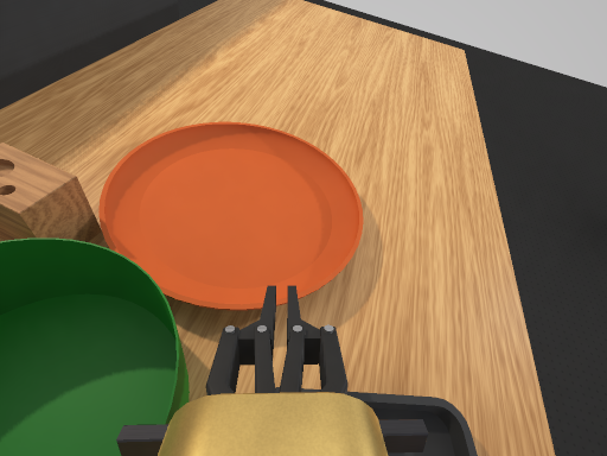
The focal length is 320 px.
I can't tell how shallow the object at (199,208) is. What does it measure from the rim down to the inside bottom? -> around 1.8 cm
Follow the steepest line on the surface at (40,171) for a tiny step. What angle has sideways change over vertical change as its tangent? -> around 90°
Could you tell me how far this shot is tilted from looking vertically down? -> around 42°
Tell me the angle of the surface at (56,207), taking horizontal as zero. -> around 90°
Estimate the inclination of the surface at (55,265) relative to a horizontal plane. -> around 90°
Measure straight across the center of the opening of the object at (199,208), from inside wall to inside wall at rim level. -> around 22.7 cm
